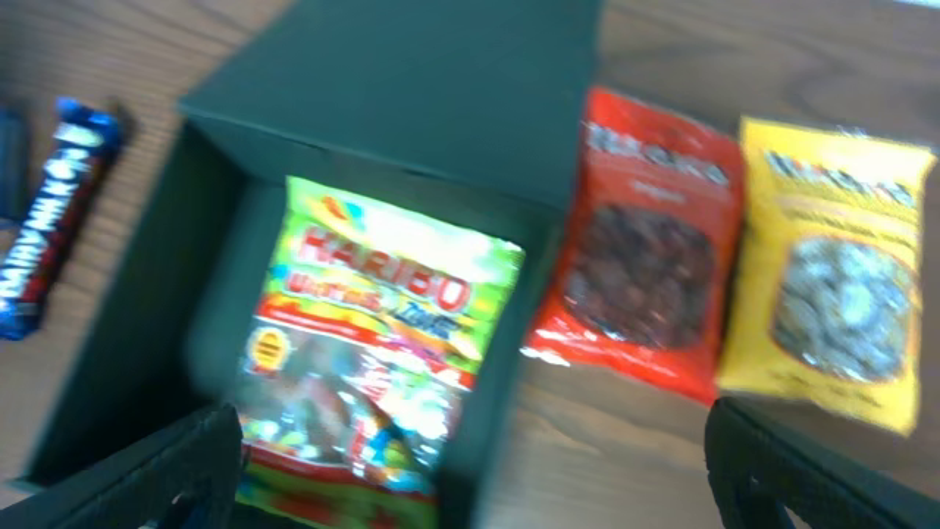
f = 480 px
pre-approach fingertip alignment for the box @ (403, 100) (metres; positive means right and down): (-0.035, -0.044)
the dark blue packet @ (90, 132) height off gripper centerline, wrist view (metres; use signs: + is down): -0.022
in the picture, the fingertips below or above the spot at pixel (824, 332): below
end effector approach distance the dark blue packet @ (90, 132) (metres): 0.228
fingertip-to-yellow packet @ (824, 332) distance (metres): 0.257
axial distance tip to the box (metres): 0.198
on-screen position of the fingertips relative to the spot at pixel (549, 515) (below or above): above
